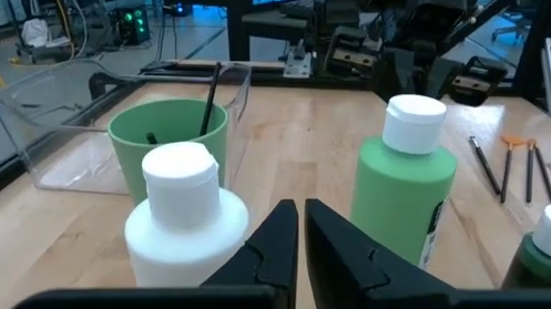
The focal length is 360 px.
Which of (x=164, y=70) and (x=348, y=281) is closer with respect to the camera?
(x=348, y=281)

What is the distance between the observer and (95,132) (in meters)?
0.337

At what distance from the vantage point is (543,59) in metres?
0.607

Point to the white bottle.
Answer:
[183, 212]

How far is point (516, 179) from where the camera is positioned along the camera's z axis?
0.419m

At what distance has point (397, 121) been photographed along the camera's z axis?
176 millimetres

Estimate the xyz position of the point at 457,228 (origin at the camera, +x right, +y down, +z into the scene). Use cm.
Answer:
(17.1, 7.0, 34.4)

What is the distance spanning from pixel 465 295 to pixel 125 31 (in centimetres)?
461.2

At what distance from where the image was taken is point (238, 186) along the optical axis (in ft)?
1.316

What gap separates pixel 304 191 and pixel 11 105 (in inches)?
12.29

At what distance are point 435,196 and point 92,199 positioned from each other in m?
0.336

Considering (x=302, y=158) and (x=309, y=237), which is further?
(x=302, y=158)

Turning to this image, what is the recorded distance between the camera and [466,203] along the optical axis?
1.244 ft

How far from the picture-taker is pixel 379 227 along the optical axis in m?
0.195

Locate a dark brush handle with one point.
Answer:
(208, 102)

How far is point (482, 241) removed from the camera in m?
0.330

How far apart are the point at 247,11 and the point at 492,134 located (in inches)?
31.70

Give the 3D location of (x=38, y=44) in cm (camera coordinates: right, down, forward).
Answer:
(-241.0, -111.4, 351.8)
